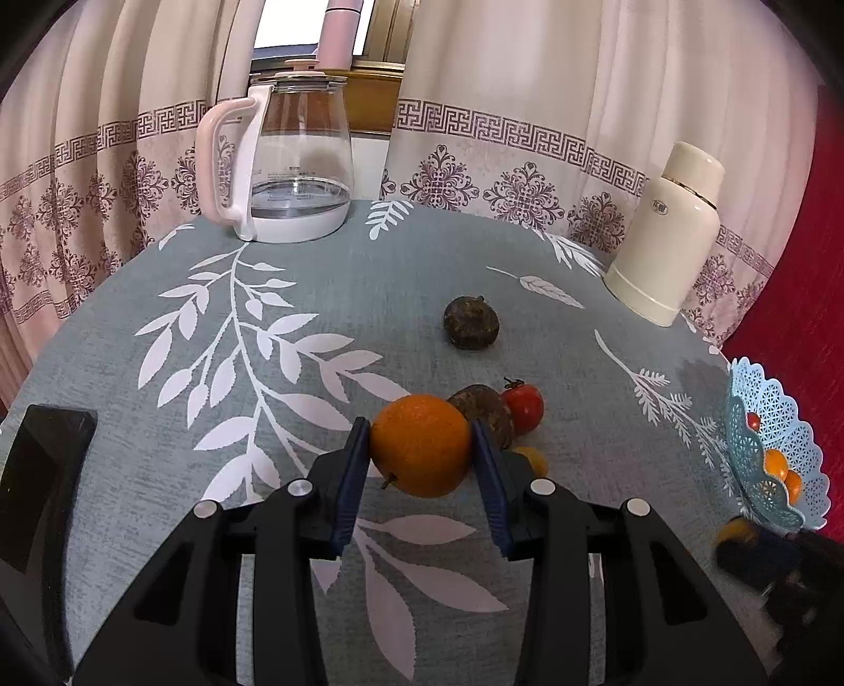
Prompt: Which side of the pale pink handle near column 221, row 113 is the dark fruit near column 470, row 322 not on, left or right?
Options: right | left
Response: left

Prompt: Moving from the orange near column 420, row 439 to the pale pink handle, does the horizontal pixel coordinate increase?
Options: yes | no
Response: no

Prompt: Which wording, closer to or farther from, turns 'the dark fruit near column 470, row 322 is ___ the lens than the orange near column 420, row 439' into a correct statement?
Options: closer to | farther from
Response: farther from

